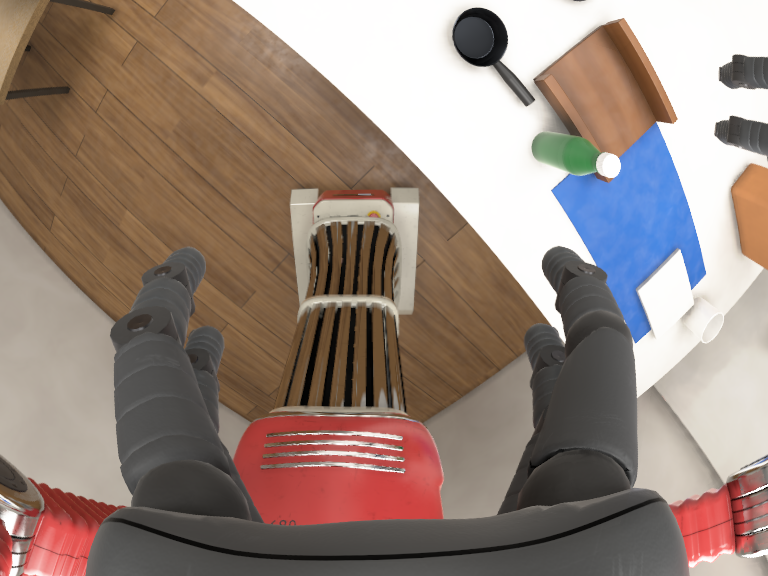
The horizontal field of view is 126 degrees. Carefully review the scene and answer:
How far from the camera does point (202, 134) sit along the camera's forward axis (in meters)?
1.203

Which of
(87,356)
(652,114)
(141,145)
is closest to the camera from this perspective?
(652,114)

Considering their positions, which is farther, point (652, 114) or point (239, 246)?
point (239, 246)

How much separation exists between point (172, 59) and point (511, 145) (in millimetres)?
1384

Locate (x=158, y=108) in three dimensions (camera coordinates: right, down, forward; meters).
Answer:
(-0.955, -0.760, 1.126)

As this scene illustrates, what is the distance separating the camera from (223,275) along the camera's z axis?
1503 mm

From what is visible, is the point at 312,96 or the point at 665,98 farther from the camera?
the point at 312,96

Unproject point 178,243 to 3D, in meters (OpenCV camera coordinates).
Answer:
(-0.952, -0.206, 1.417)

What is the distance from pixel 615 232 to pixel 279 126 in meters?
1.192

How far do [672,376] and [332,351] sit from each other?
4.115ft

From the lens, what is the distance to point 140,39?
96.3 cm

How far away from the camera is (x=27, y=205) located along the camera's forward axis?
122.6 cm

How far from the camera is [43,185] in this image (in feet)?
3.916

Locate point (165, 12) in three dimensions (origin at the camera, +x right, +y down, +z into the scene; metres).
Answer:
(-0.909, -1.147, 0.925)

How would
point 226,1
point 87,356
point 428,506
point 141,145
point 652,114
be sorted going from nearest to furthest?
point 428,506
point 652,114
point 226,1
point 141,145
point 87,356

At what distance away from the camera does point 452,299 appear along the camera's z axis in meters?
1.607

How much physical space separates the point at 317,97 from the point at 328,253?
2.063ft

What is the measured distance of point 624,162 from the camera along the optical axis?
1.786 feet

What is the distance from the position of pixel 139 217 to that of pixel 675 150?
77.24 inches

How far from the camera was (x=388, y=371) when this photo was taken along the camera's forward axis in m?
0.656

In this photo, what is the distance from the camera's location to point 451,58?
47.2 centimetres

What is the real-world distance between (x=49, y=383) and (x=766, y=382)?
2.896 meters

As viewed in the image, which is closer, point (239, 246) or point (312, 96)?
point (312, 96)
